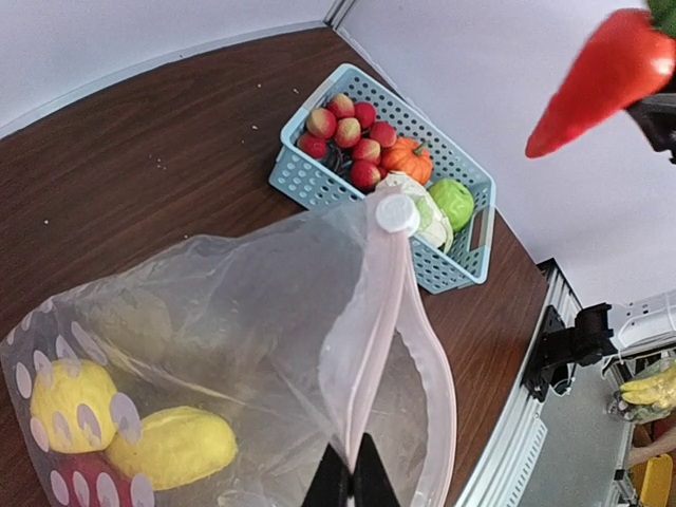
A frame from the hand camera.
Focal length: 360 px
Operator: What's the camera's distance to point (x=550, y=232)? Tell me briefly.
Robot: Approximately 65.8 cm.
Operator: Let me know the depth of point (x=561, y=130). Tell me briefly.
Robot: Approximately 18.8 cm.
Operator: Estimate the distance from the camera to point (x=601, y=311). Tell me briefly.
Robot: About 46.4 cm.
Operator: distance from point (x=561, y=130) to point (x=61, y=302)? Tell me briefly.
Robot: Somewhere around 42.2 cm.
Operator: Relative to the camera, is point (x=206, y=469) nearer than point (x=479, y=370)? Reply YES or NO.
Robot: YES.
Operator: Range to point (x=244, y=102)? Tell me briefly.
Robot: Depth: 43.9 cm.
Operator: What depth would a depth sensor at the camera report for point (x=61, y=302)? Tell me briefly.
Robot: 25.3 cm, roughly.
